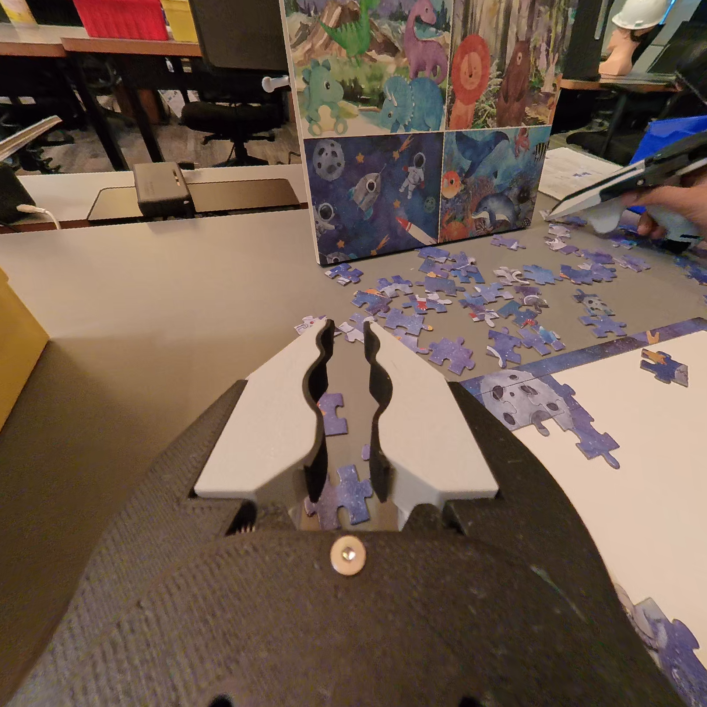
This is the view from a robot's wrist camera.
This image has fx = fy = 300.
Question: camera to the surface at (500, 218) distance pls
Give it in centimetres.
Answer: Estimated at 37.7 cm.

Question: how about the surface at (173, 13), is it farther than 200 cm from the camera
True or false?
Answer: False.

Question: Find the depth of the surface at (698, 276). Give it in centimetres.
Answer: The depth is 34.3 cm.

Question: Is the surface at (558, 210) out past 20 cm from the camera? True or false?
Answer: True.

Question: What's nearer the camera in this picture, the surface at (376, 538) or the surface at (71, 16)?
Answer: The surface at (376, 538) is nearer.

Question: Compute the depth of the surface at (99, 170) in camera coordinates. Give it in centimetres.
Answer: About 220.3 cm from the camera.

